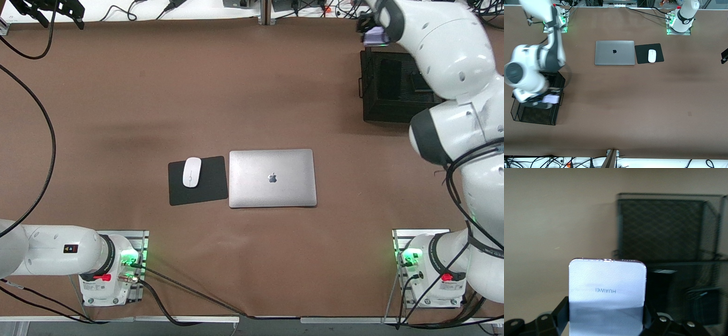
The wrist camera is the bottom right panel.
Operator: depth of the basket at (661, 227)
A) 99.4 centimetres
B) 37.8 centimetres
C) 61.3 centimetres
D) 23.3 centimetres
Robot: B
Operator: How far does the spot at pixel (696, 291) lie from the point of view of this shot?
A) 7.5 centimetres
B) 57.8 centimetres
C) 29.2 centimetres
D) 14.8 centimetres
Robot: C
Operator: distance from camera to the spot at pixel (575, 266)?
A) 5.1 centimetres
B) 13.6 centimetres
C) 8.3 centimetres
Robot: B
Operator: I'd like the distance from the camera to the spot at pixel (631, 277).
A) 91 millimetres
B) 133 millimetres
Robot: B
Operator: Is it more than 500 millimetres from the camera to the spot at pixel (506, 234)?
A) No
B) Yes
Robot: A
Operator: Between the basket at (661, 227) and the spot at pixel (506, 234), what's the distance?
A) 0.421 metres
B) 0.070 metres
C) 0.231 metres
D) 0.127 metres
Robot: A
